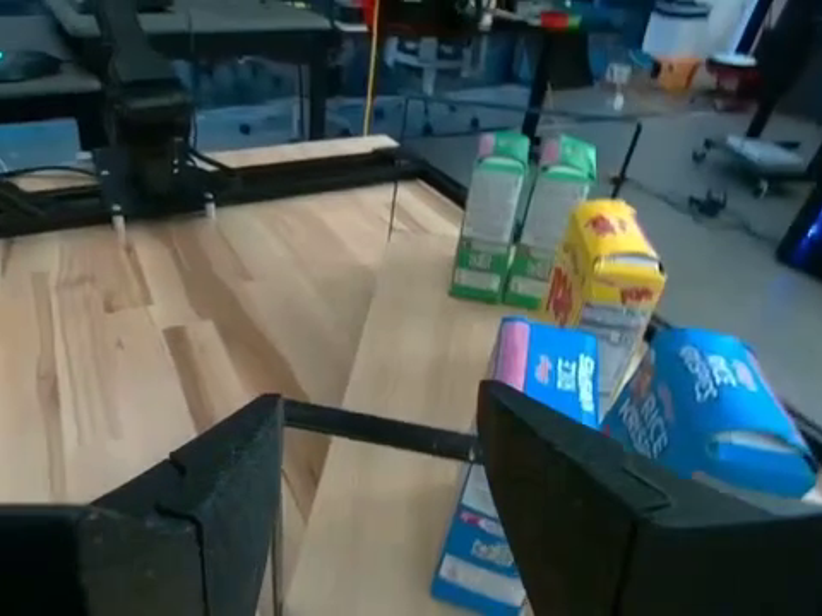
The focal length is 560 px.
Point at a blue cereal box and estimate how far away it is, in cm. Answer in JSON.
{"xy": [696, 416], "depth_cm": 20.3}
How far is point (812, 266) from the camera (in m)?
2.441
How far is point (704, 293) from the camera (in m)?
2.255
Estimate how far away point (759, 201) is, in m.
3.086
